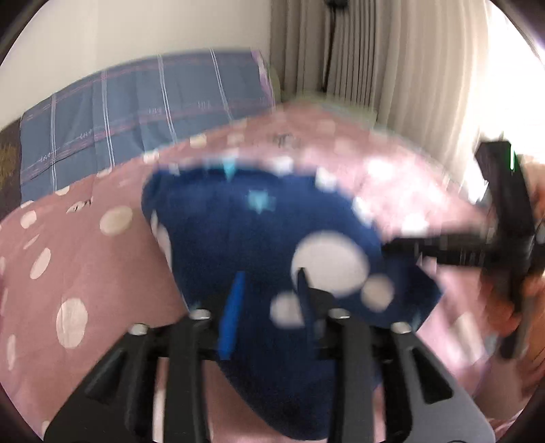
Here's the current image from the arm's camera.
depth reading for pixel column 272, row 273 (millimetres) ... 139
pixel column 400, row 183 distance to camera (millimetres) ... 378
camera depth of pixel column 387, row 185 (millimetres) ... 367
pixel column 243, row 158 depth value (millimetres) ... 484
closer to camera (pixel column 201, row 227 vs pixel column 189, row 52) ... pixel column 201, row 227
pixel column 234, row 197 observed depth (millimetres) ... 191
